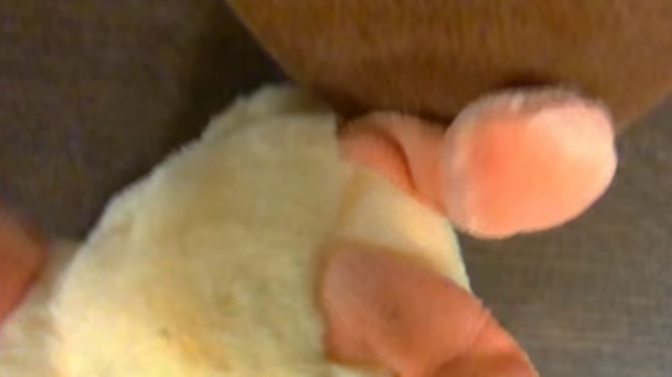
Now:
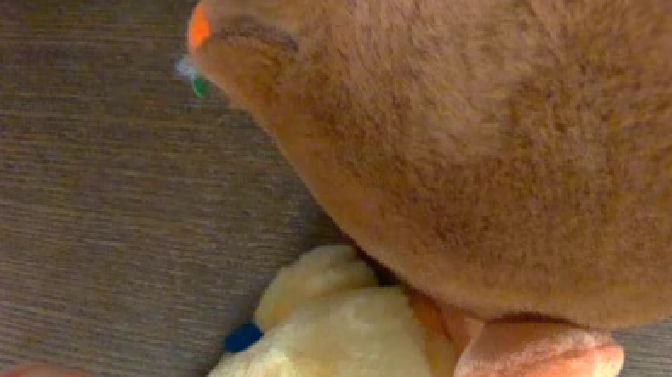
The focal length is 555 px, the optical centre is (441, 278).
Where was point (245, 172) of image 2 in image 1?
[154, 26]
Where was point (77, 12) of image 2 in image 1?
out of view
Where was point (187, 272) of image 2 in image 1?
[89, 145]
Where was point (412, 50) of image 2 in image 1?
out of view
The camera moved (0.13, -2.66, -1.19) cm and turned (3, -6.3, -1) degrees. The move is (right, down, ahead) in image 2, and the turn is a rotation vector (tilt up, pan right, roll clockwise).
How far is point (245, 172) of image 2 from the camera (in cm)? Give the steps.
In image 1: (154, 26)
Lens distortion: small
With the camera's turn undone = (154, 26) rotated by (-3, 6.3, 1) degrees = (236, 67)
Shift in y = 67 - 172 = -105 px
Pixels from centre = 67 - 278 = -211 px
Depth = (focal length * move down - pixels from centre * move ahead) / shift = (555 * (-2.66) - (-211) * (-1.19)) / (-105) = (-1476.3 - 251.09) / (-105) = -1727.39 / (-105) = 16.5 cm
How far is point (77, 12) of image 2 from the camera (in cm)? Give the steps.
In image 1: out of view, so can't triangulate
Estimated depth ~ 16.9 cm
